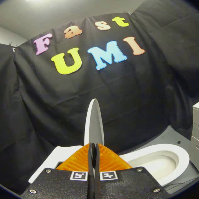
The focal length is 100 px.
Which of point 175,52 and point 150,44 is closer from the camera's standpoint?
point 175,52

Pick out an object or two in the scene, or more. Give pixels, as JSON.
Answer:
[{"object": "tank", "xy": [52, 162]}, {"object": "white toilet lid", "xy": [93, 121]}]

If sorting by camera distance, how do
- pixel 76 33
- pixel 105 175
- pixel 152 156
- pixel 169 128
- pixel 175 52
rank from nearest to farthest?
pixel 105 175, pixel 152 156, pixel 175 52, pixel 76 33, pixel 169 128

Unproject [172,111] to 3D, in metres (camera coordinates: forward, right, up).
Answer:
(1.129, 0.984, -0.174)

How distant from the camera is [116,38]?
1.006m

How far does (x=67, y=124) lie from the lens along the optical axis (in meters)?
1.016

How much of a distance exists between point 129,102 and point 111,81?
1.064ft

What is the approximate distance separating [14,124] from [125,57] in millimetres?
1392

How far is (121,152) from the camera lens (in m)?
1.130

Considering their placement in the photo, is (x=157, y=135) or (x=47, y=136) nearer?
(x=47, y=136)

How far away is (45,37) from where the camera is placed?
933 mm

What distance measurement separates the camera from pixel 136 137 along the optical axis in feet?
3.727

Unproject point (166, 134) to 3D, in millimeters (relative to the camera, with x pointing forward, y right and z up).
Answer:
(1110, 917, -541)

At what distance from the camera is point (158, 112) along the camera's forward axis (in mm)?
1139

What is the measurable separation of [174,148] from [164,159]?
0.083m

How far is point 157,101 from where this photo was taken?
1.116 m

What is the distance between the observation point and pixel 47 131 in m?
0.992

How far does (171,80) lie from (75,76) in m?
1.126
